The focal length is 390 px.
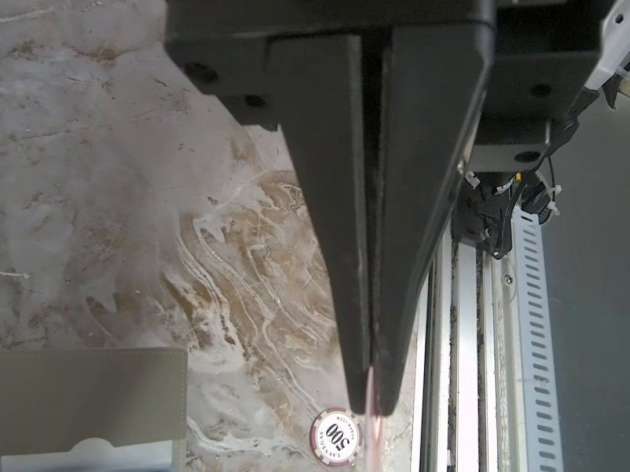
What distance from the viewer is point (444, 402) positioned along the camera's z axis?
31.7 cm

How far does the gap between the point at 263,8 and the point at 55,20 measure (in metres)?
0.42

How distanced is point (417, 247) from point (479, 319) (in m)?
0.33

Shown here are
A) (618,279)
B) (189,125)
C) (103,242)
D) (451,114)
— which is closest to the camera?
(451,114)

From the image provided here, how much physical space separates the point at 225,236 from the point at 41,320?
0.14 metres

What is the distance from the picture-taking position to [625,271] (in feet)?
1.45

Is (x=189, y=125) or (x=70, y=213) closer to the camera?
(x=70, y=213)

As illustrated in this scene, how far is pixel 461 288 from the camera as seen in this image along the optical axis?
37.7 cm

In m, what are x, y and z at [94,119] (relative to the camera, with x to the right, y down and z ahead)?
(-0.184, -0.089, 0.379)

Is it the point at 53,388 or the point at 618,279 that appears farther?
the point at 618,279

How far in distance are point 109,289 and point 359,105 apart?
0.923 feet

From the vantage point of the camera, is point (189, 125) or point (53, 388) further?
point (189, 125)

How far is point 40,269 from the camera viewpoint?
30.8 centimetres

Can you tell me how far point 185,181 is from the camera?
368mm

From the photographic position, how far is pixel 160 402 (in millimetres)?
260

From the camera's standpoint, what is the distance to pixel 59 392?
0.25 m

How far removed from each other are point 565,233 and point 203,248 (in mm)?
416

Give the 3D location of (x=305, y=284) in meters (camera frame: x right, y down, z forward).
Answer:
(-0.006, 0.041, 0.344)

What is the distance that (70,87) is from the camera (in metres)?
0.39

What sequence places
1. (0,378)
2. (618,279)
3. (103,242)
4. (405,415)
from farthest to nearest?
(618,279)
(103,242)
(405,415)
(0,378)

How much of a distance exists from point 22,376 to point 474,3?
0.28 m

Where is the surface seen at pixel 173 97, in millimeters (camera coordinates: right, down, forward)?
(-128, -119, 410)

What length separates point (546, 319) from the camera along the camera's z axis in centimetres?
38.0
